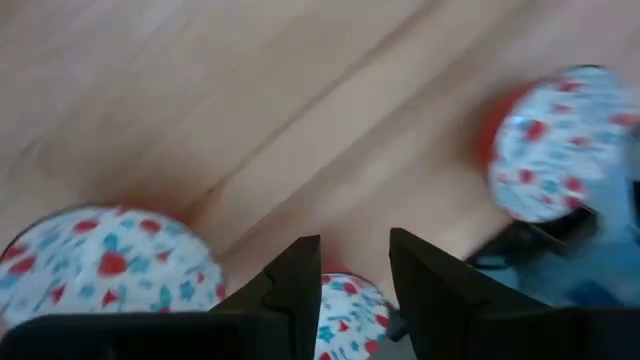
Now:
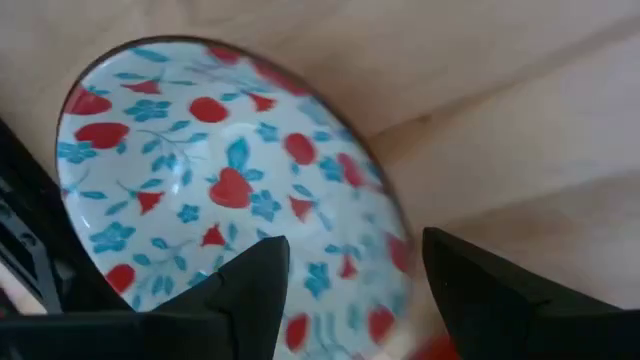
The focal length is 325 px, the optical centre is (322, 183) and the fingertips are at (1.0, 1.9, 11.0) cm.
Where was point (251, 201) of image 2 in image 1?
[128, 266]
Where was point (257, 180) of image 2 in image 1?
[128, 252]
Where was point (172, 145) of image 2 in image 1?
[64, 253]
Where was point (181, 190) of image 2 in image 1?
[78, 279]
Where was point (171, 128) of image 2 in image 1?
[62, 244]
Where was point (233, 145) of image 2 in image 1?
[106, 238]
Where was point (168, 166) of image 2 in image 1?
[64, 267]
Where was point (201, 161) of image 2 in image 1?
[87, 254]
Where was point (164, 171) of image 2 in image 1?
[62, 271]
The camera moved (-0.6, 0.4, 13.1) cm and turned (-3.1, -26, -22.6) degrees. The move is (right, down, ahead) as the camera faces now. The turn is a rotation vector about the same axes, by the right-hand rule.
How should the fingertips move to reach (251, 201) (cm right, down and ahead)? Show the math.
Same point in image 1: (128, 266)
Lens distortion: small, but the shift is too small to rely on once the turn is undone
Depth ≈ 15.7 cm
Right of the camera = (x − centre x) × depth ÷ focal length = (251 − 322) × 15.7 ÷ 325 = -3.4 cm
Down from the camera = (y − centre y) × depth ÷ focal length = (201 − 183) × 15.7 ÷ 325 = 0.9 cm
From the fingertips = (right, down, depth) − fingertips = (-3.4, 0.9, 15.7) − (1.0, 1.9, 11.0) = (-4.4, -1.0, 4.7) cm
Between the fingers? no
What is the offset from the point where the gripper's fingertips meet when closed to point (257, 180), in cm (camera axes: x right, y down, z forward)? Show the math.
Same point in image 1: (128, 252)
Lens distortion: small, but the shift is too small to rely on once the turn is undone
Depth ≈ 15.1 cm
Right of the camera = (x − centre x) × depth ÷ focal length = (257 − 322) × 15.1 ÷ 325 = -3.0 cm
Down from the camera = (y − centre y) × depth ÷ focal length = (180 − 183) × 15.1 ÷ 325 = -0.1 cm
From the fingertips = (right, down, depth) − fingertips = (-3.0, -0.1, 15.1) − (1.0, 1.9, 11.0) = (-4.0, -2.0, 4.1) cm
Between the fingers? no
